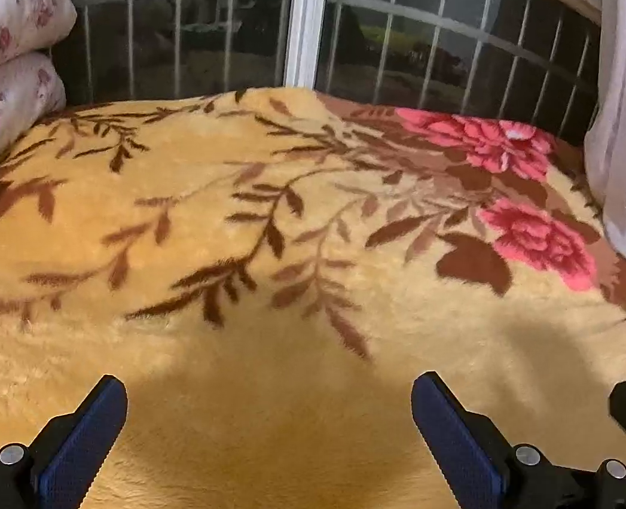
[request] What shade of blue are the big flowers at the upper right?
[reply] They're pink, not blue.
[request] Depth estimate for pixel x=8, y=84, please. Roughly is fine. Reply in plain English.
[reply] I'd estimate 34 cm.
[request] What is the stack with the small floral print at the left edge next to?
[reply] The window with bars
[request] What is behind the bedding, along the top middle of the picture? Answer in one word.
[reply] Window
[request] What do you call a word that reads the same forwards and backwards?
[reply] A palindrome
